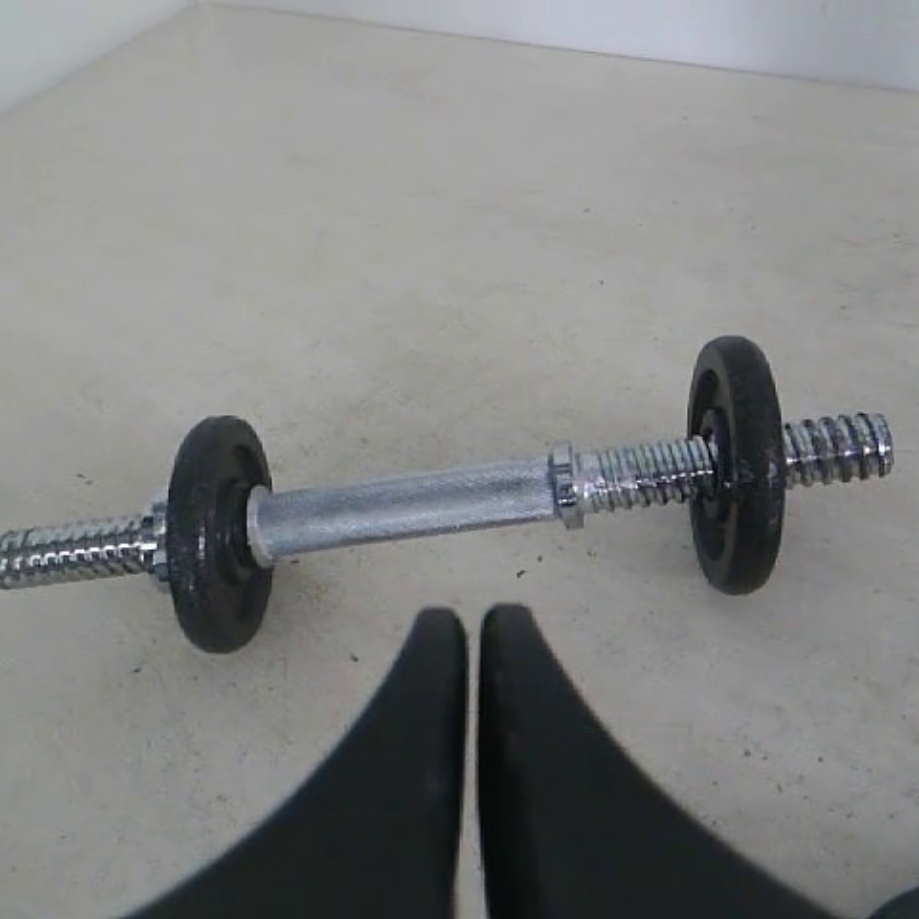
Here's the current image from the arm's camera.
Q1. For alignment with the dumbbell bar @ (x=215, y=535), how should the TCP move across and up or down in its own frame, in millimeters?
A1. Move 90 mm to the left and 85 mm down.

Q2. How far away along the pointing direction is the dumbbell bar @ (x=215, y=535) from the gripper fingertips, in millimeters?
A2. About 201 mm.

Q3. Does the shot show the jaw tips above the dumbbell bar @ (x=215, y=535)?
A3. No.

